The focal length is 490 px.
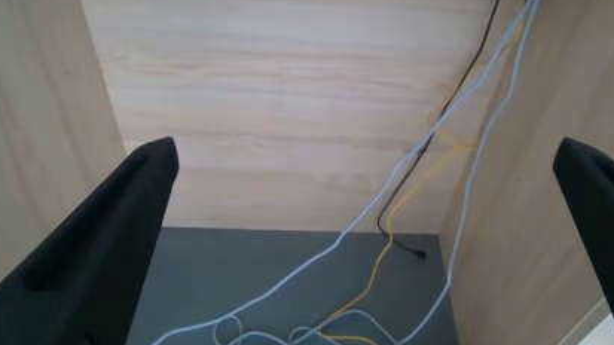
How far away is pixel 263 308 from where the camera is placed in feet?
3.764

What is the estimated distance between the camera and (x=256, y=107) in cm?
100.1

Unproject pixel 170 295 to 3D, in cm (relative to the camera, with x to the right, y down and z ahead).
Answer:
(-31.4, 28.8, 116.3)

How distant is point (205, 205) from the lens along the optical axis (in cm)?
121.5

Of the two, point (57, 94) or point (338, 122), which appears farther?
point (338, 122)

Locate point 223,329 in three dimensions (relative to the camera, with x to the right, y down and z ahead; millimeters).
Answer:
(-184, 355, 1117)

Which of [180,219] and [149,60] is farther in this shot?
[180,219]

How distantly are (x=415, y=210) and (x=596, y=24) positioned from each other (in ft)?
2.129

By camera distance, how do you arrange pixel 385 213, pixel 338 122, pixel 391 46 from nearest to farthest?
pixel 391 46, pixel 338 122, pixel 385 213

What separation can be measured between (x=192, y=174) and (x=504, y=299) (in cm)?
70.8

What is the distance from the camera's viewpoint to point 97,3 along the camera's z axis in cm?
84.8

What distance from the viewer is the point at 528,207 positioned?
817 millimetres

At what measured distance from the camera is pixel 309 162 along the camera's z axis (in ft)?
3.641

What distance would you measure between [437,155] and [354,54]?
0.320m

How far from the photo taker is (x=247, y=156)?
1.096 m

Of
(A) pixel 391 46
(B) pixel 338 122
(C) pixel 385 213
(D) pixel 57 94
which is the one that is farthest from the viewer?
(C) pixel 385 213

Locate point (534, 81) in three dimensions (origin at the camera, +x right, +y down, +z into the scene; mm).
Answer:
(382, -151, 811)

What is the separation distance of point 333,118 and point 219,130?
0.240m

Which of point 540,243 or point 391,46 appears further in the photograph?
point 391,46

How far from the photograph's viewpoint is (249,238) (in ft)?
4.124

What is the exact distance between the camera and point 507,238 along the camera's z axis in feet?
2.914

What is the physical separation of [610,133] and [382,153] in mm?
514

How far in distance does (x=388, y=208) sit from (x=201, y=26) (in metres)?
0.618
